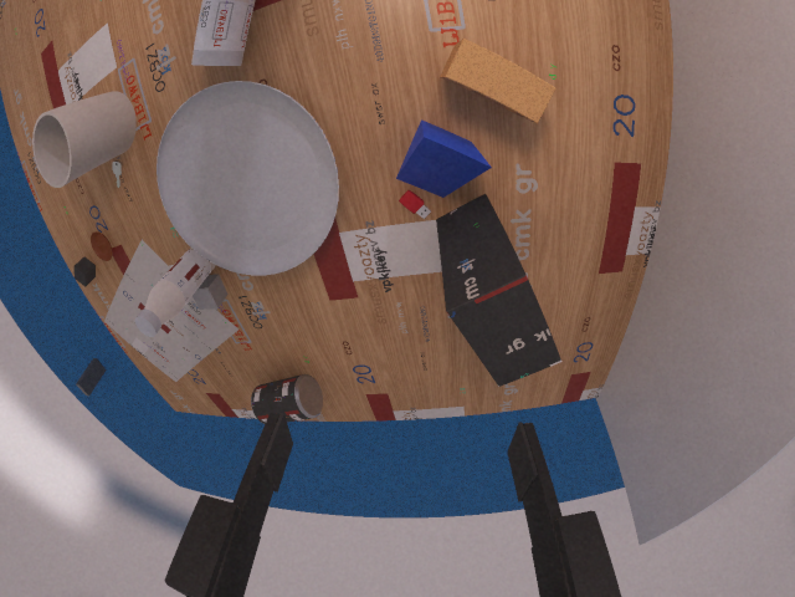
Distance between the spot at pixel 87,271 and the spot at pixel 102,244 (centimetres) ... 7.0
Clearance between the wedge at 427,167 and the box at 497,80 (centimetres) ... 4.7
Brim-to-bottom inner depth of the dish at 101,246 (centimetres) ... 0.6
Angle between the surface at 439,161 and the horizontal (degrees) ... 56
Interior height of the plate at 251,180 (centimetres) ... 1.8
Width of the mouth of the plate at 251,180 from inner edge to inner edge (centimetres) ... 22.7
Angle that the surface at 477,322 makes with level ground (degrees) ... 0
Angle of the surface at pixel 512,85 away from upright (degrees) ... 90
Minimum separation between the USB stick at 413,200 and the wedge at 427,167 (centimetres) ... 0.6
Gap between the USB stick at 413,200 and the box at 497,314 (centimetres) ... 1.2
